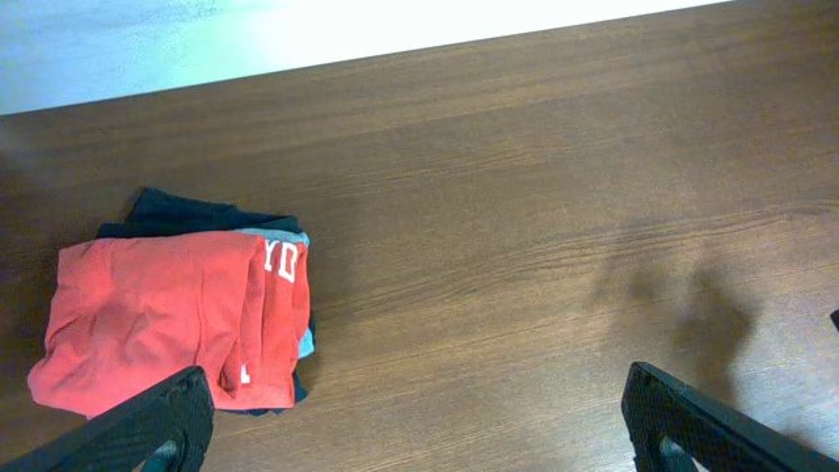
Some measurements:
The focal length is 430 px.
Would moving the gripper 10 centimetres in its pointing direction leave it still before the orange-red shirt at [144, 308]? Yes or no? yes
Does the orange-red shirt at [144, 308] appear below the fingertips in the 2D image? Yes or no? No.
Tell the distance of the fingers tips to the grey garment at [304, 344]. approx 40.4 centimetres
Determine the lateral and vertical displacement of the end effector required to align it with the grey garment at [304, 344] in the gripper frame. The in-plane displacement from the gripper axis to the grey garment at [304, 344] amounts to 12.8 centimetres to the left and 24.1 centimetres down.
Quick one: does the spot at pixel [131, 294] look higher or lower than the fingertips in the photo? In the photo, the spot at pixel [131, 294] appears higher than the fingertips.
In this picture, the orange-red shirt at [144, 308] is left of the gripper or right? I'd say left.
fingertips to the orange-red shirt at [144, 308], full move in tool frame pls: Shift 26.9 centimetres to the left, 17.3 centimetres down and 26.8 centimetres forward.
